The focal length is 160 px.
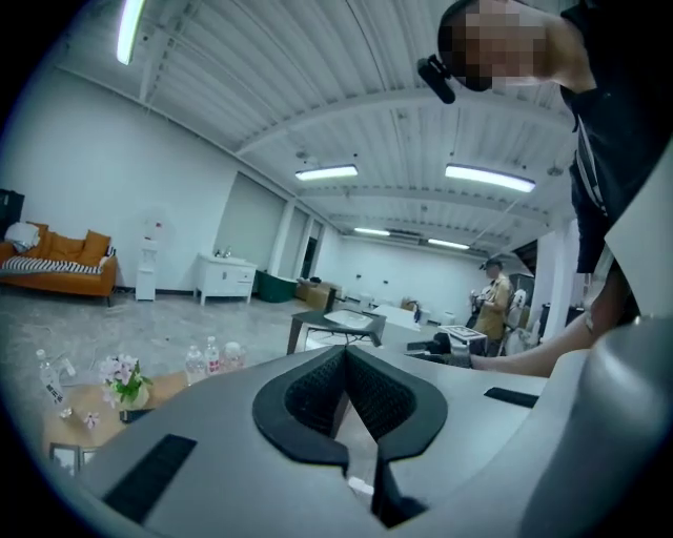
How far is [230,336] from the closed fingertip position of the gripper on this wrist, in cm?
215.7

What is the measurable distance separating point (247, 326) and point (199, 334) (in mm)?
705

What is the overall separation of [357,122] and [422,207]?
2.494 m

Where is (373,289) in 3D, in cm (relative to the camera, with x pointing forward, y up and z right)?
(548.5, -75.2, 118.9)

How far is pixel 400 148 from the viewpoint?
1.854 m

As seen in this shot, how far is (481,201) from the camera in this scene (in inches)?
86.09

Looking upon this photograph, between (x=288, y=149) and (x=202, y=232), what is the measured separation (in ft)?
7.031

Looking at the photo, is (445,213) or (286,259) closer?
(445,213)

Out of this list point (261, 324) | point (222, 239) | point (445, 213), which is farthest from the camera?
point (445, 213)

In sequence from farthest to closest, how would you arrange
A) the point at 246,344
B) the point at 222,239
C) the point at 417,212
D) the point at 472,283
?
1. the point at 472,283
2. the point at 417,212
3. the point at 222,239
4. the point at 246,344

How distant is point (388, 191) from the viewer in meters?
2.979

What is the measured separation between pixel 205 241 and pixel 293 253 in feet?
8.674

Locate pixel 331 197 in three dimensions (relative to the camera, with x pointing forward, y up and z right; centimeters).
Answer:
(366.9, 174.0, -20.2)

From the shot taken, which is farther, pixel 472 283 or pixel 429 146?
pixel 472 283

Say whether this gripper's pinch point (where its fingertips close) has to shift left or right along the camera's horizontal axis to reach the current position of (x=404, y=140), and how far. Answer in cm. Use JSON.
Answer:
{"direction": "right", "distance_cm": 84.7}

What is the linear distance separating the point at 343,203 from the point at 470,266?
4.495m

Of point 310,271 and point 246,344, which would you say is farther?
point 310,271

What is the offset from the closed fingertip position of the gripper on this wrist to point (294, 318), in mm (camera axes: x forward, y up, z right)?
(815, -257, -283)

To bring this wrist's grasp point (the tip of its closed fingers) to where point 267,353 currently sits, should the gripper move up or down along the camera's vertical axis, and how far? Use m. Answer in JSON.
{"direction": "down", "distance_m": 0.905}

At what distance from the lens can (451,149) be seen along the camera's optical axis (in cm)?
154.2

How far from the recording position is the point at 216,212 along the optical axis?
244.4 cm

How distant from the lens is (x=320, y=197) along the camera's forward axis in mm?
3786

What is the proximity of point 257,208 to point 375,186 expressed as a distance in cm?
272.7

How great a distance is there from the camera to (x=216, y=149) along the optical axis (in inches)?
80.79

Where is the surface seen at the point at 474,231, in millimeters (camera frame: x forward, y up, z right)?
(3551, 1011, 3716)

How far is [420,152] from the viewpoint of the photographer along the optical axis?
1816 mm

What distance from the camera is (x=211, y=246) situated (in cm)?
251.5
